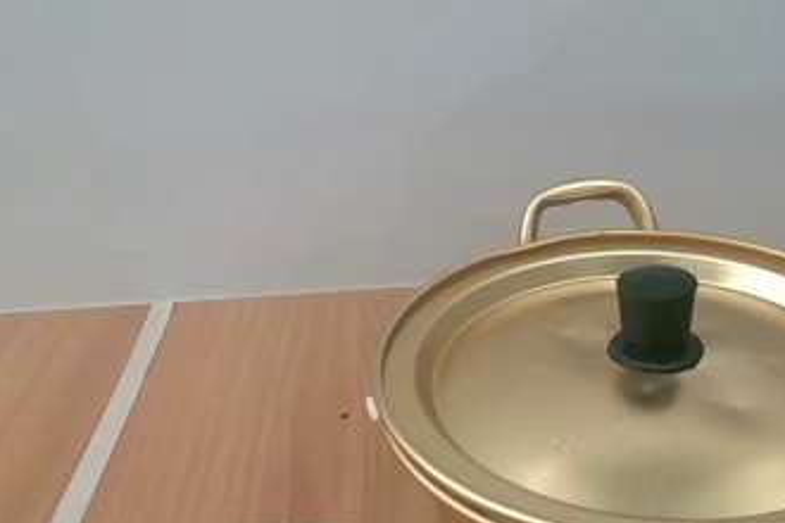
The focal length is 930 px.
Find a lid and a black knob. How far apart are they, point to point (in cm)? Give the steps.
Lid: at (605, 388), depth ≈ 26.9 cm
Black knob: at (657, 293), depth ≈ 26.4 cm
Gap in the image plane ≈ 3.1 cm
Depth gap = 26.9 − 26.4 = 0.5 cm
Total distance = √(gap in the image plane² + depth gap²) = √(3.1² + 0.5²) = 3.1 cm
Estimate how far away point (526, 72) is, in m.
0.439
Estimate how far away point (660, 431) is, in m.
0.252
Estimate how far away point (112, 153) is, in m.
0.465
